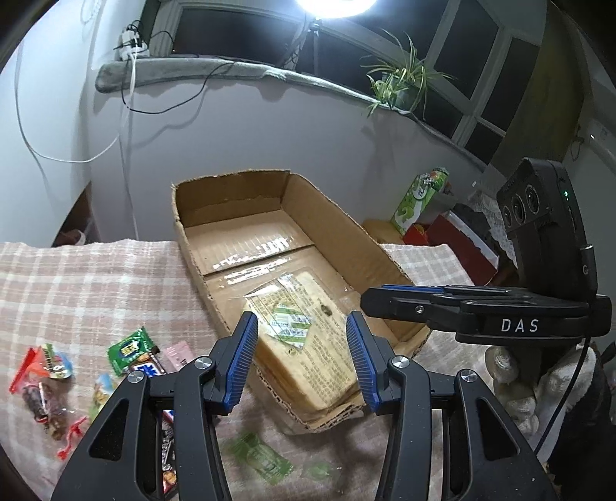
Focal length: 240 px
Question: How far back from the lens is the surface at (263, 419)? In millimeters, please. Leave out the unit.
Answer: 151

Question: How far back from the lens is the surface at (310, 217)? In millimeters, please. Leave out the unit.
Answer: 306

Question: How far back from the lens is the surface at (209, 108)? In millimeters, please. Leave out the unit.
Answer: 460

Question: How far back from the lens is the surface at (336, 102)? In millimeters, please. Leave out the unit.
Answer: 544

